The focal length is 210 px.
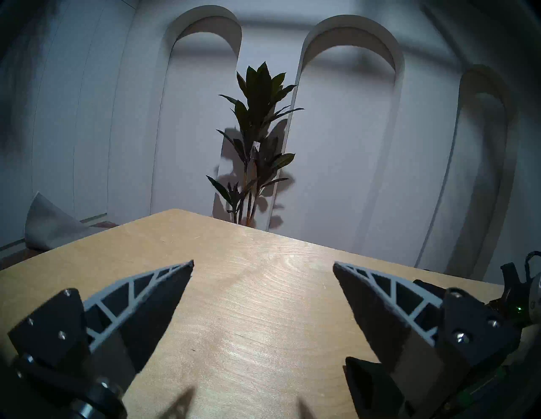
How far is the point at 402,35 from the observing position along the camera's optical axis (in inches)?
49.76

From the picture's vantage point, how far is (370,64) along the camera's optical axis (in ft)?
4.990

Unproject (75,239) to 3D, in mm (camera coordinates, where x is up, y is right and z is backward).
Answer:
(-255, -1581, -1451)

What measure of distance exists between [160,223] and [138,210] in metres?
1.884

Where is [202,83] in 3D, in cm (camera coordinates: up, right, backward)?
(115.6, -59.4, -179.3)

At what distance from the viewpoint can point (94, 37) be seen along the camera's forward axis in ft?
4.116

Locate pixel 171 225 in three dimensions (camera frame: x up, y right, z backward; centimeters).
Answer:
(-3.9, -22.1, -46.3)

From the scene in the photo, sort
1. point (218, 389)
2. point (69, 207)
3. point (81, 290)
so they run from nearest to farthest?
point (218, 389) → point (81, 290) → point (69, 207)

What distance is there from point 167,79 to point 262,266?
2243 millimetres

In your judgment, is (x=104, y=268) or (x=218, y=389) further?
(x=104, y=268)

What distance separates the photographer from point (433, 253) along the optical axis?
1.698 m

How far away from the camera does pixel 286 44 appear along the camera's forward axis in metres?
1.442

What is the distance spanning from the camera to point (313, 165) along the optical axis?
177.6 cm

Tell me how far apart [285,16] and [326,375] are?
2076 mm

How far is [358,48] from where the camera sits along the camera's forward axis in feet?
4.958

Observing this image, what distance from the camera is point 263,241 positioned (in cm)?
47.5

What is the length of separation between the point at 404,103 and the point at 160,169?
2.251 meters

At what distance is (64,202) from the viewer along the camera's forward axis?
4.959ft

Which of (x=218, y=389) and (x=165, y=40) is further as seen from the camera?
(x=165, y=40)

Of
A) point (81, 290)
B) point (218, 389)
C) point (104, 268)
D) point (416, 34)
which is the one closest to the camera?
point (218, 389)

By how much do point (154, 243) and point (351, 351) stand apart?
35.6 centimetres

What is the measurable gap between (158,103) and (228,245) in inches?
81.01
